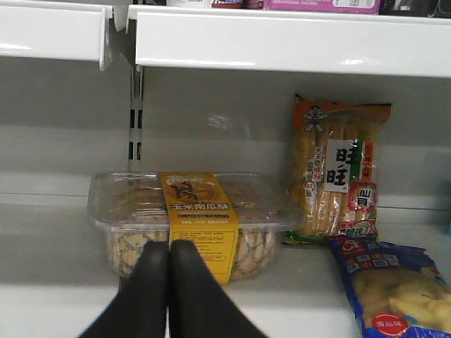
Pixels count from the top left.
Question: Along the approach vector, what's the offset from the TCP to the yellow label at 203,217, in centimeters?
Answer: 30.1 cm

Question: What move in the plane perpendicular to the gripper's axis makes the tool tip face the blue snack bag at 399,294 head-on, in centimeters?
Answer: right 22.9 cm / down 20.7 cm

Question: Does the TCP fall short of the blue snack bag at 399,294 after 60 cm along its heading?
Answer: no

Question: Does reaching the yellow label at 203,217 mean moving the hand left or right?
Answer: right

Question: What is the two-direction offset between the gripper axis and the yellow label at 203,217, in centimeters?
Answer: right 3.7 cm / down 14.4 cm

